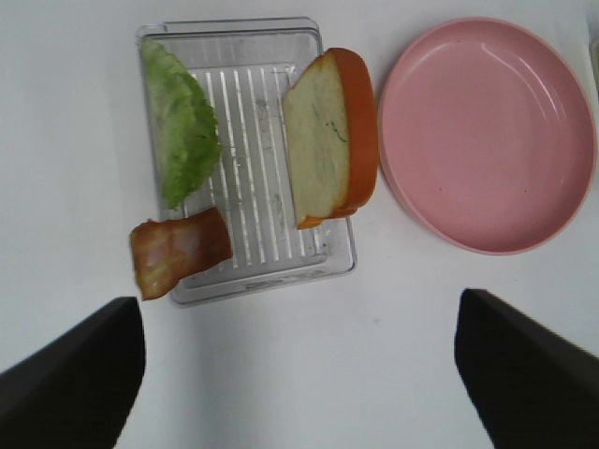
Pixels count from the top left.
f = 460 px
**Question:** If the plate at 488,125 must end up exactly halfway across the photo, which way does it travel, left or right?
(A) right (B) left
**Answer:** B

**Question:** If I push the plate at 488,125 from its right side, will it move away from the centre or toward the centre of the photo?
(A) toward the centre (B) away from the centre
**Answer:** A

